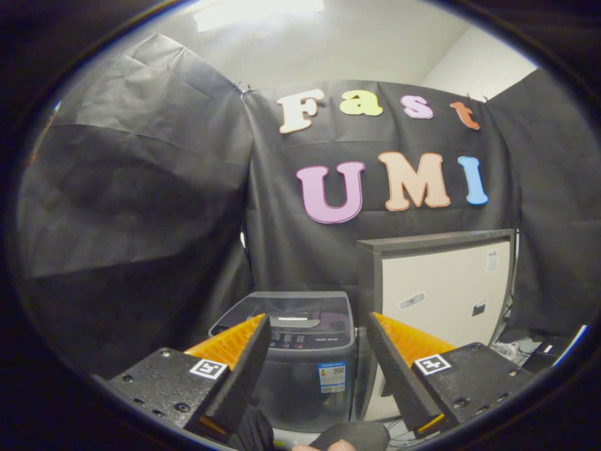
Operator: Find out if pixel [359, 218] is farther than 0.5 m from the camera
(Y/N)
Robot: N.
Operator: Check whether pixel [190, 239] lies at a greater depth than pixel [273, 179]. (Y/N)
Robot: N.
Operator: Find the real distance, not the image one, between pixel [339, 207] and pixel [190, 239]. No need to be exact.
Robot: 0.31 m.
